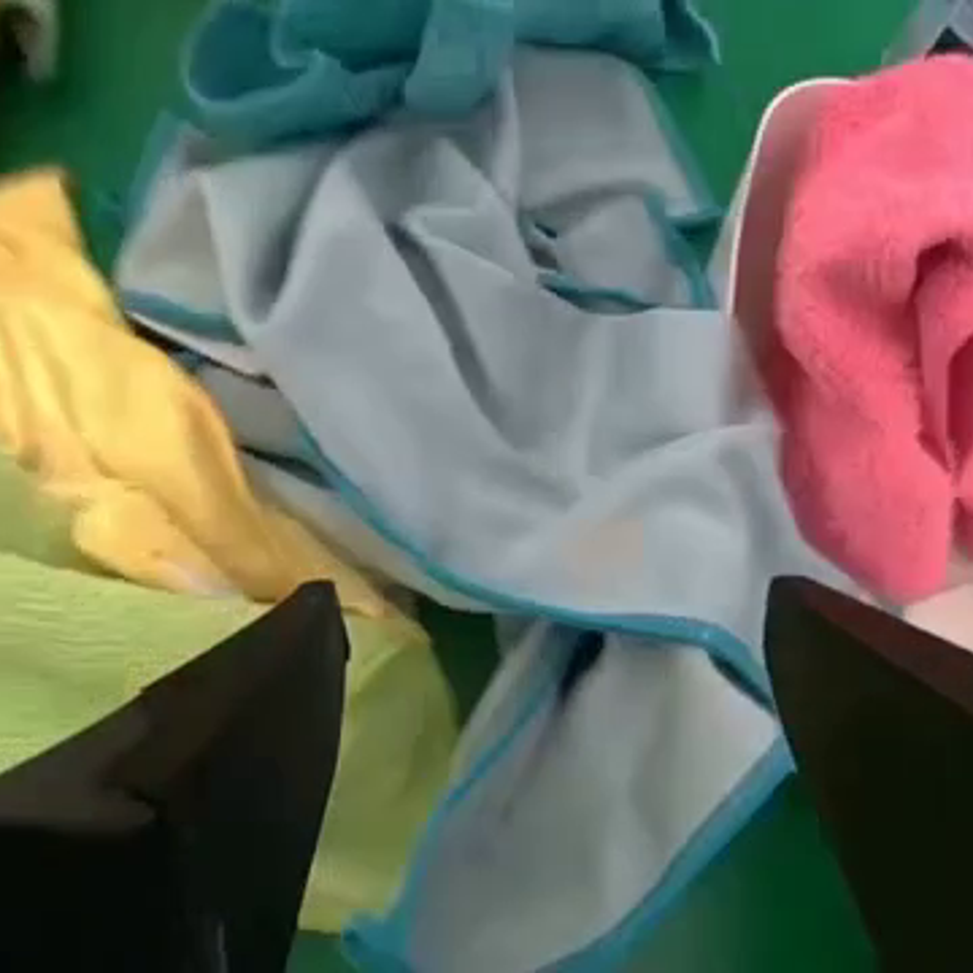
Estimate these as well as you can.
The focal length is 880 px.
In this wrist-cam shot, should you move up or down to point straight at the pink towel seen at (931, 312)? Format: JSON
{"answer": "up"}
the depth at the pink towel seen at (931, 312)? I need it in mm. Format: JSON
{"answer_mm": 223}
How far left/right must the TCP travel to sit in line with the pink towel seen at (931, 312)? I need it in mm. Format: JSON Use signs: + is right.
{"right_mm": 108}
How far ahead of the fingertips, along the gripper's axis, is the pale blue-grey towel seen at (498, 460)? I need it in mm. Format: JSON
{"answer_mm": 163}
